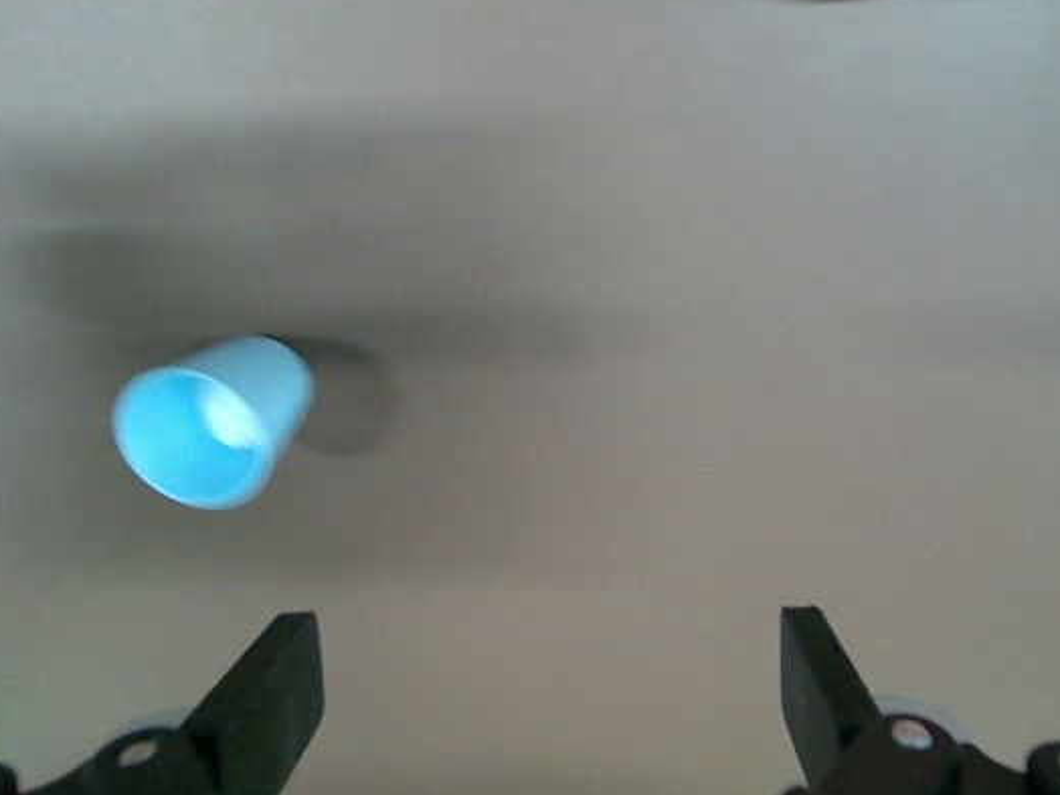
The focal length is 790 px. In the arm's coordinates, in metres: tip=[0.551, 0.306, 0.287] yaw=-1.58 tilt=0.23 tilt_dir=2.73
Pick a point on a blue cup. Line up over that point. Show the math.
Blue cup: pixel (203, 423)
Going straight down, the gripper lands at: (628, 275)
Gap right in the image ≈ -0.237 m
Gap up in the image ≈ -0.077 m
Image right, in the arm's axes = (cos(yaw), sin(yaw)) = (cos(-1.58), sin(-1.58)) = (-0.009, -1.000)
Image up, in the arm's axes = (-sin(yaw), cos(yaw)) = (1.000, -0.009)
Move = gap right × image right + gap up × image up = -0.237 × (-0.009, -1.000) + (-0.077) × (1.000, -0.009) = (-0.075, 0.238) m
Target = tip + move = (0.551, 0.306) + (-0.075, 0.238) = (0.476, 0.544) m
Distance to move = √((-0.075)² + 0.238²) = 0.250 m
Lined up before the move (within 0.02 m)? 0.250 ≥ 0.02, so no
